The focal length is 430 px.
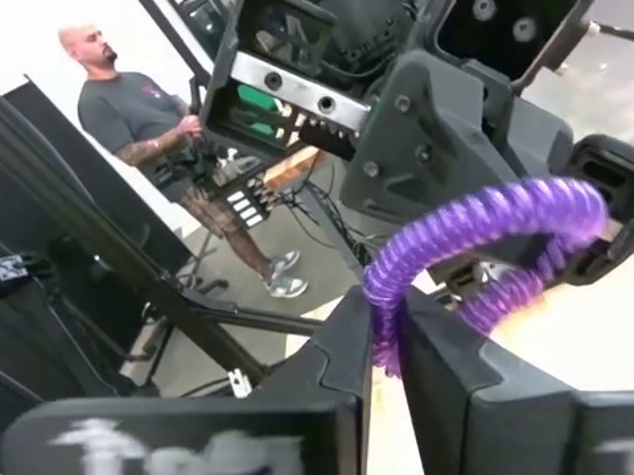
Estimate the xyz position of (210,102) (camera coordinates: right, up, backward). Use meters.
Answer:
(-0.037, 0.048, -0.155)

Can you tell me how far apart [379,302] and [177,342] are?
3084 millimetres

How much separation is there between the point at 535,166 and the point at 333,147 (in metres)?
0.08

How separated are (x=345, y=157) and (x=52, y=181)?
0.46m

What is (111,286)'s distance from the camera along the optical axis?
3.03 m

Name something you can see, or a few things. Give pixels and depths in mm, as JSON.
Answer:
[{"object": "coil", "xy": [498, 210], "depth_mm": 79}]

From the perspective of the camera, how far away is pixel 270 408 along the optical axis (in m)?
0.04

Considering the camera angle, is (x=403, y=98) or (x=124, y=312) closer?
(x=403, y=98)

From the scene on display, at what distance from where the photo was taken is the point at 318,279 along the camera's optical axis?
2395 mm

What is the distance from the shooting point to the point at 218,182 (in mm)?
1828

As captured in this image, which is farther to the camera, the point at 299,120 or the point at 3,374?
the point at 3,374

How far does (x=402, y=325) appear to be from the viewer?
0.311 ft

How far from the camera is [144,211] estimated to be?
3468 millimetres

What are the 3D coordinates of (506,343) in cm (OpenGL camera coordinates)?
(25.3, -14.2, -55.5)

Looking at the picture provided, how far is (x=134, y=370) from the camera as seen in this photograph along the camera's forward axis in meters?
2.99

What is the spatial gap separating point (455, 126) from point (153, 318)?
11.073 ft

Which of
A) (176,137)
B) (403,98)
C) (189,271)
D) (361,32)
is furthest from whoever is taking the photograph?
(189,271)

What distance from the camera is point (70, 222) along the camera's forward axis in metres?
0.53
